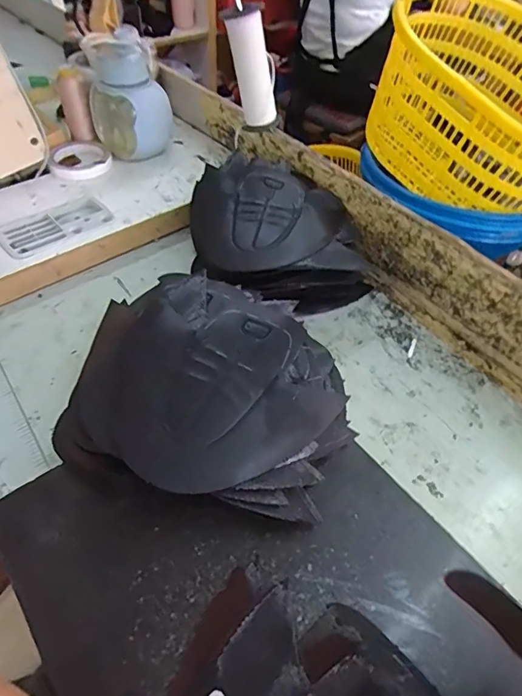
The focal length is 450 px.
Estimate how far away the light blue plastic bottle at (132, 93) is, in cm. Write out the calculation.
Edge pixels: (111, 34), (143, 160)
Physical span ~ 20.3 cm
Span in the image = sqrt((143 - 111)**2 + (160 - 34)**2) = 130 px
Depth = focal length * physical span / span in the image = 450 * 20.3 / 130 = 70.3 cm
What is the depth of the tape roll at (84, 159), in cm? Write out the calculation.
Edge pixels: (48, 161), (112, 161)
Physical span ~ 10.3 cm
Span in the image = 112 - 48 = 64 px
Depth = focal length * physical span / span in the image = 450 * 10.3 / 64 = 72.4 cm
